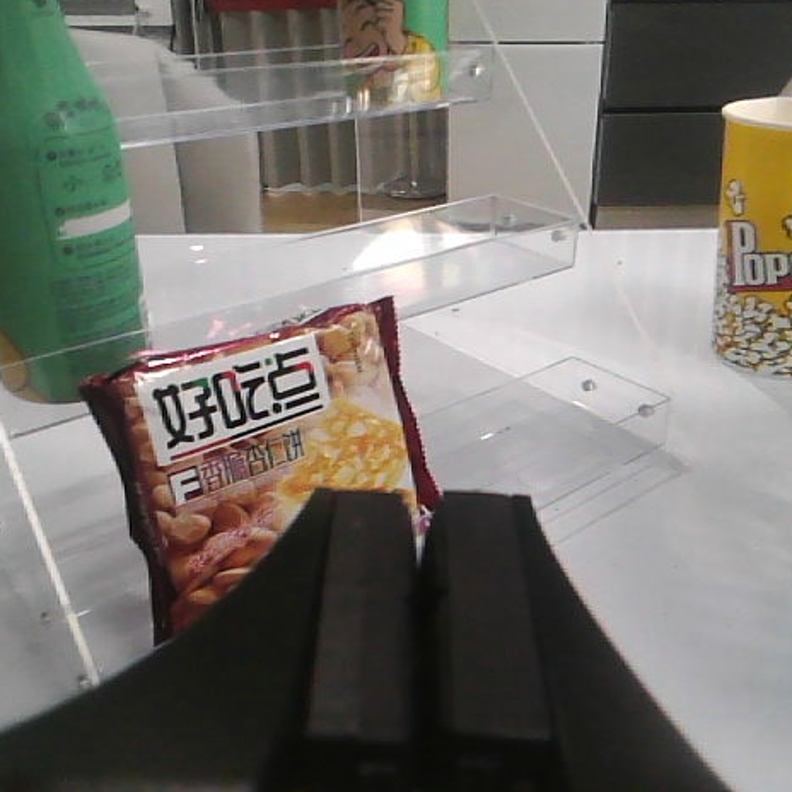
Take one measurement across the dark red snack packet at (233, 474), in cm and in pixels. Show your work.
Real size ~ 14.0 cm
Endpoints: (126, 506), (417, 422)
Apparent size = sqrt((417 - 126)**2 + (506 - 422)**2) = 303 px
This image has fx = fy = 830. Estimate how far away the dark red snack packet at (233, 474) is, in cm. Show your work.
Distance = focal length * real size / apparent size = 830 * 14.0 / 303 = 38.3 cm
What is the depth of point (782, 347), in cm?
58.6
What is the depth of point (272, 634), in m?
0.08
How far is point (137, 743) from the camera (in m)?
0.06
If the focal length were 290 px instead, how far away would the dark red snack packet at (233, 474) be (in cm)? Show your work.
Distance = focal length * real size / apparent size = 290 * 14.0 / 303 = 13.4 cm
